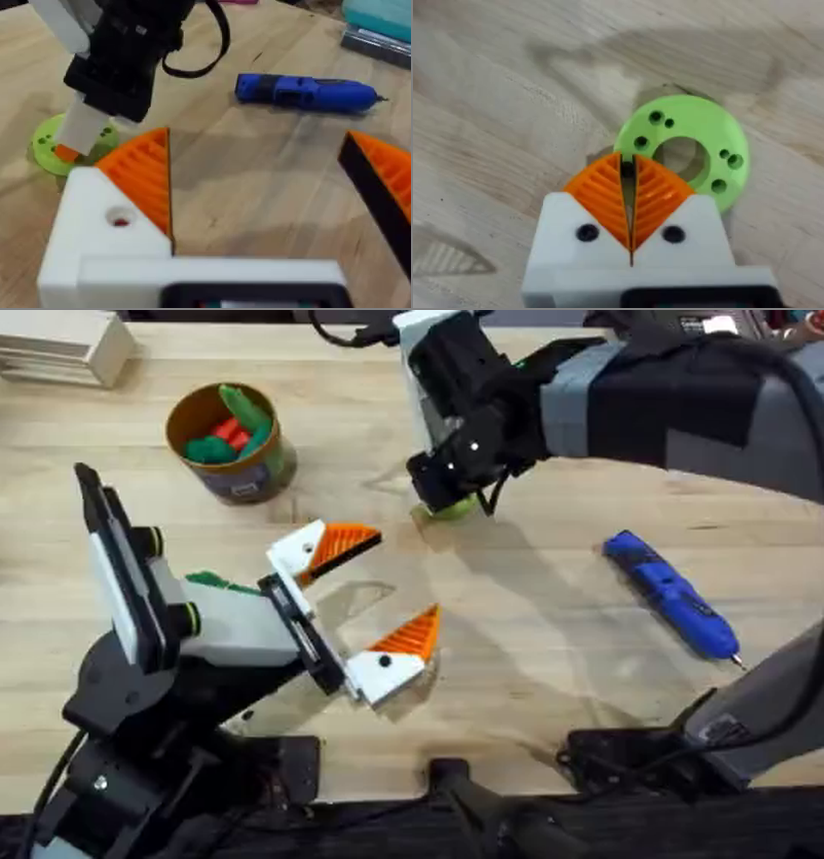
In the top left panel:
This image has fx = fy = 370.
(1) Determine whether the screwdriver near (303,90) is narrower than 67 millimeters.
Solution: yes
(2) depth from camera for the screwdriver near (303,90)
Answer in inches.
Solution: Maybe 20.5 inches.
